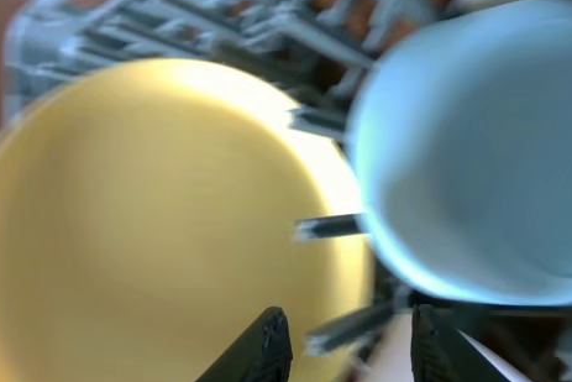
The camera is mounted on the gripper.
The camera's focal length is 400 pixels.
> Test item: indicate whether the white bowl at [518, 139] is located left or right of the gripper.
right
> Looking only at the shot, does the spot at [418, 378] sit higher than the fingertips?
no
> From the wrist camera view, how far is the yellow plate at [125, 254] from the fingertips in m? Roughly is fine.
approximately 0.13 meters
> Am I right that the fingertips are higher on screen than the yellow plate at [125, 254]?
no
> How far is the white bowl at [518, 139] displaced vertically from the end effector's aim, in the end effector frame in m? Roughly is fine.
up: 0.03 meters
